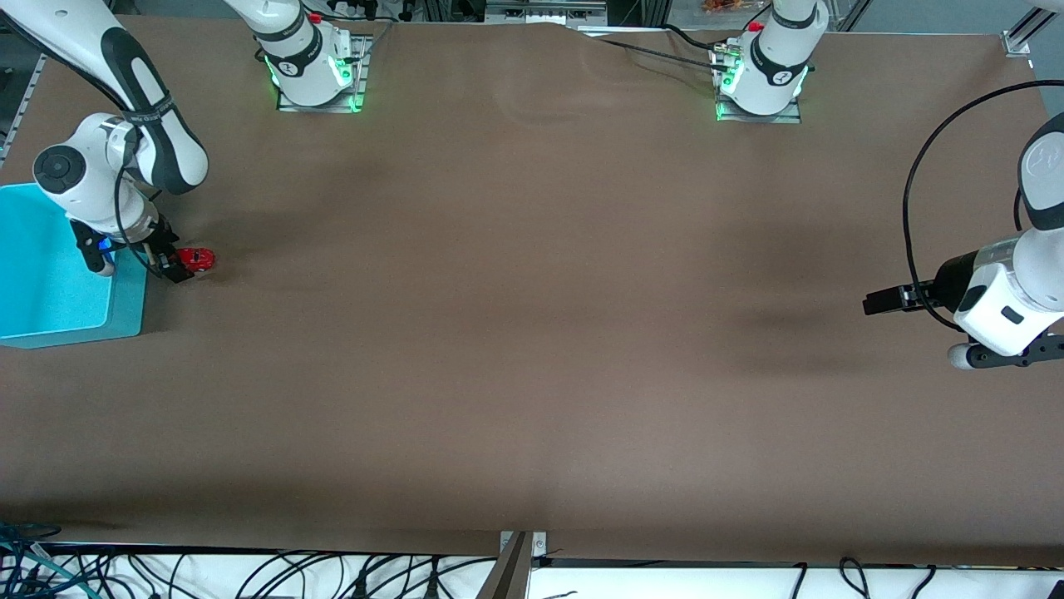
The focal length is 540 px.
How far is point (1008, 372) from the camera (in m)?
1.062
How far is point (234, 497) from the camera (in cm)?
98.4
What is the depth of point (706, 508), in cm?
97.9
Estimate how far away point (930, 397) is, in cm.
104.4
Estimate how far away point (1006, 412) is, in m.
1.036
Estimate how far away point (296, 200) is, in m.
1.180
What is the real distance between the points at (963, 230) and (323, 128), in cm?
142.1
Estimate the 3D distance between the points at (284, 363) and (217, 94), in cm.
68.6
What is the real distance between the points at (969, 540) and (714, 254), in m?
0.677
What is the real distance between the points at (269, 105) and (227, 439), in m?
0.751
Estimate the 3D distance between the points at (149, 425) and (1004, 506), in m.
1.589
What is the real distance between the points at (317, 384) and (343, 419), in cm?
8.8
